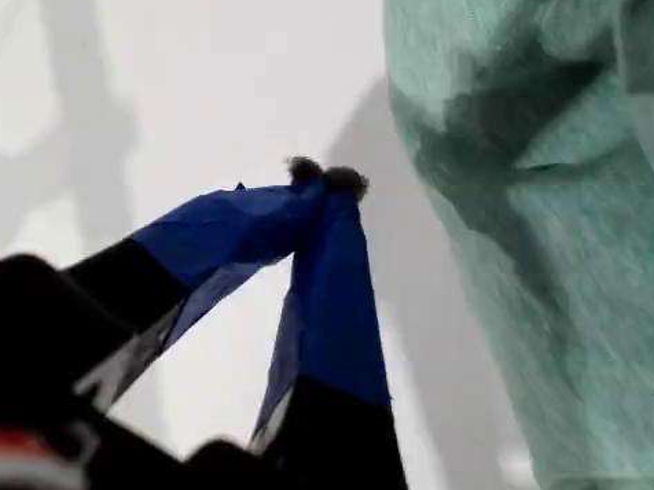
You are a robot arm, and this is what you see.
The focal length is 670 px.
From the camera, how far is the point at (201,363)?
0.243 m

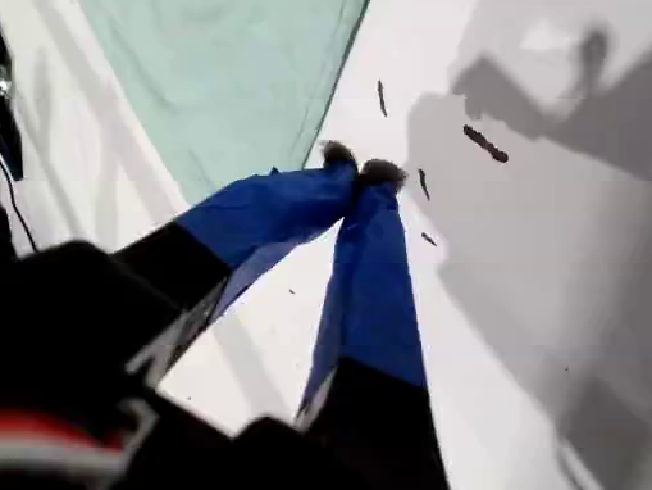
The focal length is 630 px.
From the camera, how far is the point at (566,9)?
0.144 m

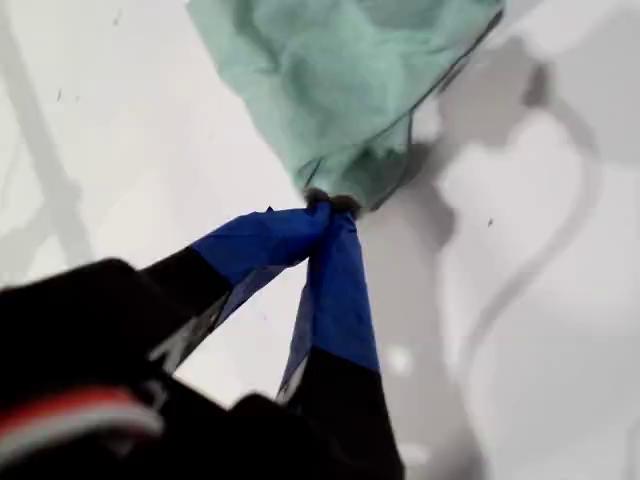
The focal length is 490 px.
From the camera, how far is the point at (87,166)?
0.375 m

